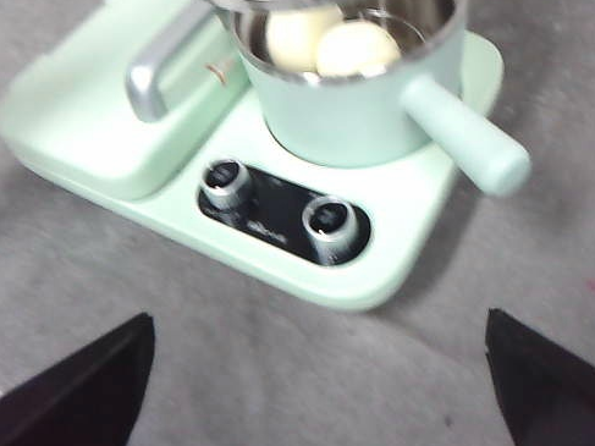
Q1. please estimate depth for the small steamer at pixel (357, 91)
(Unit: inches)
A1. 12.8 in

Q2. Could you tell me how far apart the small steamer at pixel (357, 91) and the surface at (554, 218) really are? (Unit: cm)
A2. 18.3 cm

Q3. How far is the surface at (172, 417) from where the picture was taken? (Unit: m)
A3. 0.373 m

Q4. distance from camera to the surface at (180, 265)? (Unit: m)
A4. 0.437 m

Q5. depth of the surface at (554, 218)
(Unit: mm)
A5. 396 mm

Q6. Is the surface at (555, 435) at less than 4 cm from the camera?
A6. no

